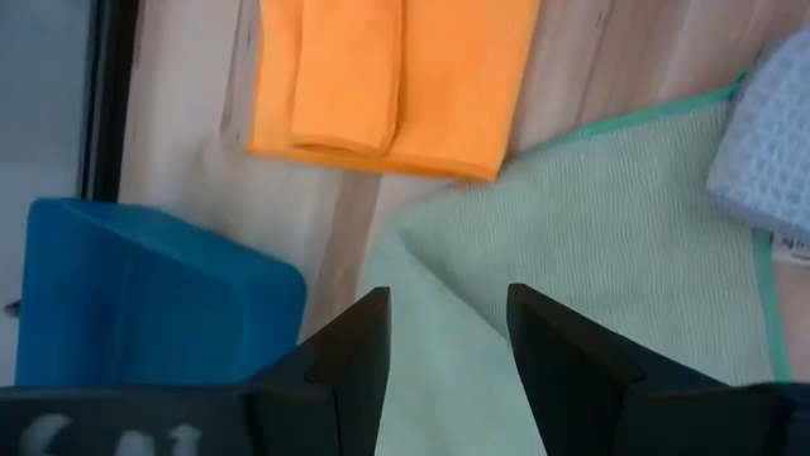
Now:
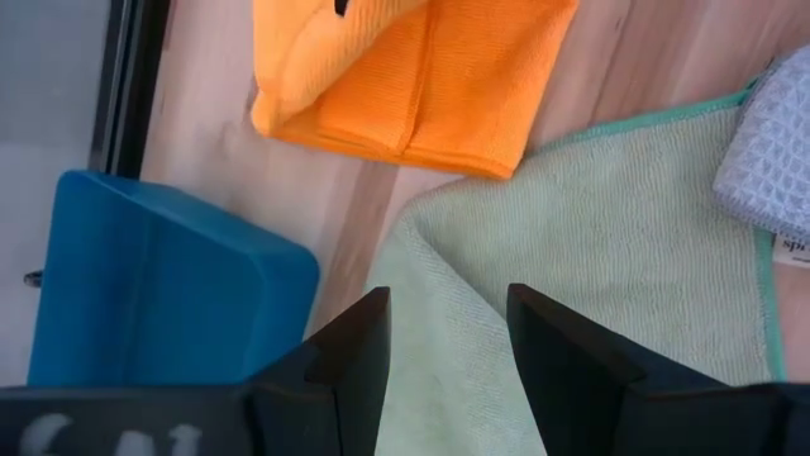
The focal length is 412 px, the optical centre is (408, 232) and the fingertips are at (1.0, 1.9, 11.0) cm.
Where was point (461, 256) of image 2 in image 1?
[449, 266]
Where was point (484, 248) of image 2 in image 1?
[472, 257]
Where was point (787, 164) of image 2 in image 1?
[782, 159]
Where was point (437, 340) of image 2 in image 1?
[428, 353]
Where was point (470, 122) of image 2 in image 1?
[449, 123]
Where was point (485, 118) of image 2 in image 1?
[464, 119]
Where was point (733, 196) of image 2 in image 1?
[727, 195]
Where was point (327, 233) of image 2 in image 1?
[311, 249]
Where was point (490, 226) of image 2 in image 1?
[477, 233]
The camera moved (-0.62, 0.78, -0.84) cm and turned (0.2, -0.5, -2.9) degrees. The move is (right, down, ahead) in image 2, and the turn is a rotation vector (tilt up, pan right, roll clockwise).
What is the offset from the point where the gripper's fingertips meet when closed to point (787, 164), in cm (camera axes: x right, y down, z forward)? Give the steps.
Match in image 1: (782, 159)
Lens distortion: small
With the camera's turn undone = (782, 159) rotated by (-0.2, 0.5, 2.9) degrees = (792, 179)
Parallax in y = 179 - 164 = 15 px
Pixels from centre = 179 - 232 = -53 px
Depth = (focal length * move down - pixels from centre * move ahead) / parallax = (412 * 0.78 - (-53) * (-0.84)) / 15 = (321.36 - 44.52) / 15 = 276.84 / 15 = 18.5 cm
Right of the camera ≈ 17.3 cm
Down from the camera ≈ -3.1 cm
From the fingertips = (right, down, depth) - fingertips = (17.3, -3.1, 18.5) - (1.0, 1.9, 11.0) = (16.3, -5.0, 7.5) cm
If I closed now, would that point be between the fingertips? no
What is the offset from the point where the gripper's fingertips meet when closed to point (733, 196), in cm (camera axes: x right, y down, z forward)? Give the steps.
Match in image 1: (727, 195)
Lens distortion: small
With the camera's turn undone = (727, 195) rotated by (-0.2, 0.5, 2.9) degrees = (734, 213)
Parallax in y = 213 - 196 = 17 px
Pixels from centre = 213 - 232 = -19 px
Depth = (focal length * move down - pixels from centre * move ahead) / parallax = (412 * 0.78 - (-19) * (-0.84)) / 17 = (321.36 - 15.96) / 17 = 305.4 / 17 = 18.0 cm
Right of the camera ≈ 14.4 cm
Down from the camera ≈ -1.6 cm
From the fingertips = (right, down, depth) - fingertips = (14.4, -1.6, 18.0) - (1.0, 1.9, 11.0) = (13.4, -3.5, 7.0) cm
If I closed now, would that point be between the fingertips? no
